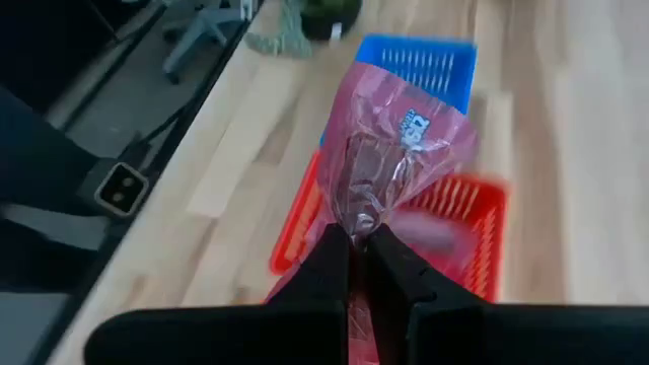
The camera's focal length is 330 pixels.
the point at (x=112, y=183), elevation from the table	4 cm
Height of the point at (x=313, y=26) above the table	3 cm
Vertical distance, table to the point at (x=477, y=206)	3 cm
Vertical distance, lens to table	28 cm
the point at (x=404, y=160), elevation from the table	19 cm
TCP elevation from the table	18 cm
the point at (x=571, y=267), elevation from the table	0 cm
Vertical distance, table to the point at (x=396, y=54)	4 cm
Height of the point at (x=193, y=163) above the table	0 cm
